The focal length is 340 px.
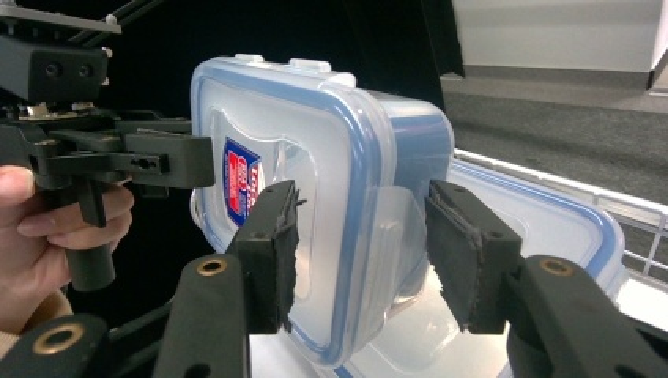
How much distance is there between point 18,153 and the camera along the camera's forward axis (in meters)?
0.160

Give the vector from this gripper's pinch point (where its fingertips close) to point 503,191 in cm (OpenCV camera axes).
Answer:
(7.3, -0.5, 5.2)

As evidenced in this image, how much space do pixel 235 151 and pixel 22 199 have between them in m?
0.104

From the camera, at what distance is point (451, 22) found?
1723 mm

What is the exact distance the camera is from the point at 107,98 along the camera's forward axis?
93.5 cm

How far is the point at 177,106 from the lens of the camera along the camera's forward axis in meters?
1.054

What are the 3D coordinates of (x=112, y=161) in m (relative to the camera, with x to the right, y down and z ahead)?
(-0.101, -0.012, 0.156)

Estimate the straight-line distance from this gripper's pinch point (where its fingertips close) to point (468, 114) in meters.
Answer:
1.717

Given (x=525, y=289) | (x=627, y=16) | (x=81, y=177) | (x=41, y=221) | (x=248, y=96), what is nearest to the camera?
(x=525, y=289)

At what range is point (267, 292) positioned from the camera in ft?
0.227

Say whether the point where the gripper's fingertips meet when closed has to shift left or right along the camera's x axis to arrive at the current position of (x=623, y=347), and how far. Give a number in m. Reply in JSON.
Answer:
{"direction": "right", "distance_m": 0.031}

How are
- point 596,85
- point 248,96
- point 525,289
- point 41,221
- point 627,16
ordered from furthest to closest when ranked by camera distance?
point 596,85 > point 627,16 > point 41,221 > point 248,96 > point 525,289

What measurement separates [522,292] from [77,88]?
25.2 centimetres

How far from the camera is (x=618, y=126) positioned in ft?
4.193

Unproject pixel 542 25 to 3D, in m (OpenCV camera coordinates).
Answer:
(0.898, -0.698, 1.458)

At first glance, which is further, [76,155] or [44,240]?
[44,240]

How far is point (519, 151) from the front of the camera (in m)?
1.377

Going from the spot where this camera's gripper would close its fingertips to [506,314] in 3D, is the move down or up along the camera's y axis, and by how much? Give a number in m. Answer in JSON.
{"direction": "down", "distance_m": 0.019}

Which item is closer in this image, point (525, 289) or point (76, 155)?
point (525, 289)

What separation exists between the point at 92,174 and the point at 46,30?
0.323ft

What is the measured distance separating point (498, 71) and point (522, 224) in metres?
1.921

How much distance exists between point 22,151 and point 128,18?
93.9cm

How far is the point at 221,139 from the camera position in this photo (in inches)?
7.00

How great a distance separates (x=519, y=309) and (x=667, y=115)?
1.684m

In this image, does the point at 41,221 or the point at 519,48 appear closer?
the point at 41,221

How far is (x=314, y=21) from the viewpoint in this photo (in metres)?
1.276

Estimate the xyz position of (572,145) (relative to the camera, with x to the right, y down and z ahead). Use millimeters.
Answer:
(914, -164, 1299)
